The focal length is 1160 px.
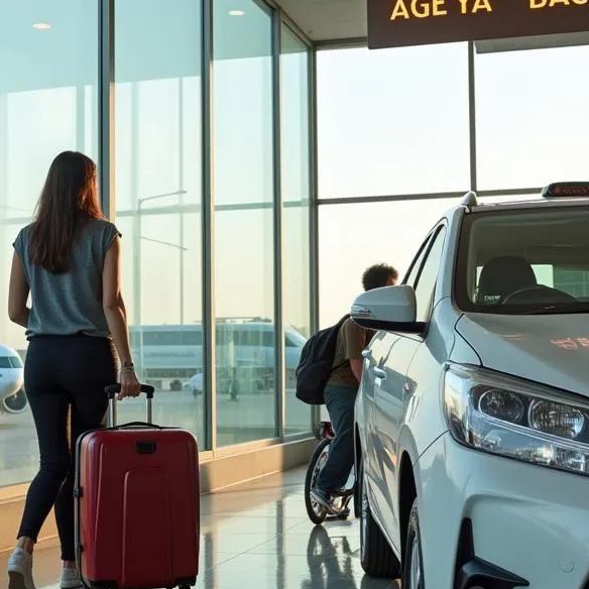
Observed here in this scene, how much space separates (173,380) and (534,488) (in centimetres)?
630

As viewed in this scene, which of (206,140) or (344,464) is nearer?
(344,464)

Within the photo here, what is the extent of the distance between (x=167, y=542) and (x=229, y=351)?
5578 millimetres

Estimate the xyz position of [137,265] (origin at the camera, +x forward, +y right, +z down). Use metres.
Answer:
(7.77, -1.06, -0.19)

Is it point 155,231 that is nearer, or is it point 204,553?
point 204,553

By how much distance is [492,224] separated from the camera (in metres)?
3.42

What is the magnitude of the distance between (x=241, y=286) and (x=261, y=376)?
38.1 inches

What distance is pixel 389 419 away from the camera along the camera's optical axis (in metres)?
3.45

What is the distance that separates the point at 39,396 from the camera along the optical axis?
463 cm

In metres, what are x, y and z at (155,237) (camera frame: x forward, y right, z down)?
(8.12, -0.98, -0.40)

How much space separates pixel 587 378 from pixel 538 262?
39.3 inches

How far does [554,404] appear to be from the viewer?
7.63ft

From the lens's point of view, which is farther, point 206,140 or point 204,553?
point 206,140

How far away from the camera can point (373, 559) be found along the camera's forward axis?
16.2 ft

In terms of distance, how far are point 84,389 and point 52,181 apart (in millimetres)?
869

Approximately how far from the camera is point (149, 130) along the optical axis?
803 cm

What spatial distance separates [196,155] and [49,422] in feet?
15.7

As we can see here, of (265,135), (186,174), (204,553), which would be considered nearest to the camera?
(204,553)

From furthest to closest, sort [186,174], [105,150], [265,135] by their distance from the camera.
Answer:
[265,135] → [186,174] → [105,150]

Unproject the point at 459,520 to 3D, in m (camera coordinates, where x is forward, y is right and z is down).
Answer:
(2.37, 0.34, 0.46)

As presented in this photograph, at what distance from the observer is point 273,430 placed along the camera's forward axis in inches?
432

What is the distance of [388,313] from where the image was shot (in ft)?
10.1

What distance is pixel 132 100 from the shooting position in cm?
772
